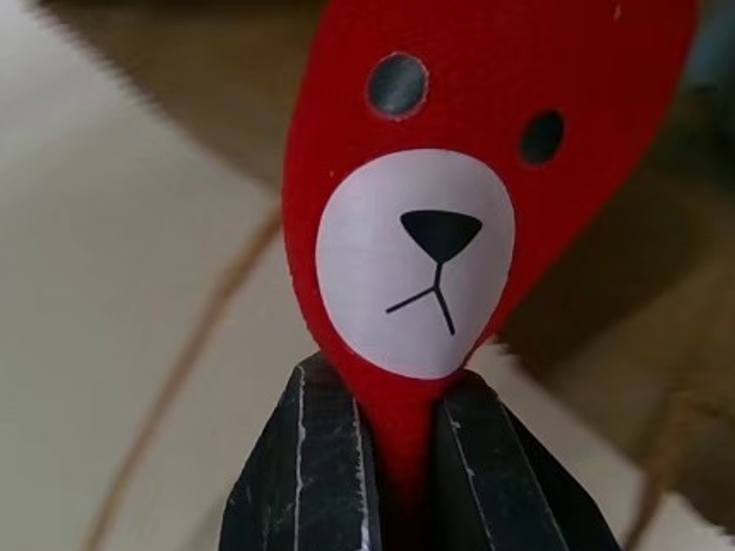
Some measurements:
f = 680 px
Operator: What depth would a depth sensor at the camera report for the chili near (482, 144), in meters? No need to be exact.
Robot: 0.07 metres
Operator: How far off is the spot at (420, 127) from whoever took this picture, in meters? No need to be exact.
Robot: 0.07 metres
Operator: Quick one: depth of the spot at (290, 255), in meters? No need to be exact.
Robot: 0.08 metres
